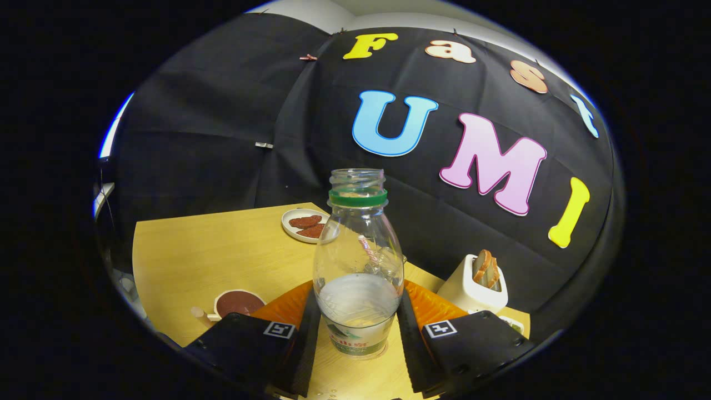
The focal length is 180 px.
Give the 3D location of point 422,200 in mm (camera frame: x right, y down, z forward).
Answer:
(214, -28, 597)

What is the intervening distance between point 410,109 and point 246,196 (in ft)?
3.36

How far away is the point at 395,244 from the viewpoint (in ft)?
0.33

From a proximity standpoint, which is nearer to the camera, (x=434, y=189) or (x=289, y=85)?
(x=434, y=189)

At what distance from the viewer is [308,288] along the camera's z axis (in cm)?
12.1

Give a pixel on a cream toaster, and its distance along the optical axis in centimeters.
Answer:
(472, 286), 25.8 centimeters

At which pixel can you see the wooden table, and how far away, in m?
(222, 255), 0.325 m

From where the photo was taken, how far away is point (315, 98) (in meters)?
0.80

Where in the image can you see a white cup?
(238,304)

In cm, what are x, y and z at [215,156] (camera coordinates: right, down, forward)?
(-79.0, -31.9, 71.8)

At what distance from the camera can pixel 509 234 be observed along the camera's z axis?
0.45 meters

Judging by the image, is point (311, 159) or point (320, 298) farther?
point (311, 159)

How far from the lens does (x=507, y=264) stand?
452 millimetres

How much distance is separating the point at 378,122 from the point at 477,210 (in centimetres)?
52.2

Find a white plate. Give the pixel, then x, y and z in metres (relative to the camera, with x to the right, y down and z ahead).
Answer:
(286, 219), at (-0.258, 0.049, 0.598)

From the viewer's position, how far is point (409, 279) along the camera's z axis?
48.1 centimetres

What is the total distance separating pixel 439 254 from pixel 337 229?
23.52 inches

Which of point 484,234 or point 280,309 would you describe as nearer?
point 280,309

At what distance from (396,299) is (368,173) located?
0.09 m

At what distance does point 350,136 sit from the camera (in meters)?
0.72

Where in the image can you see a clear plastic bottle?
(358, 261)

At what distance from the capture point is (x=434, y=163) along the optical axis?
0.56 meters
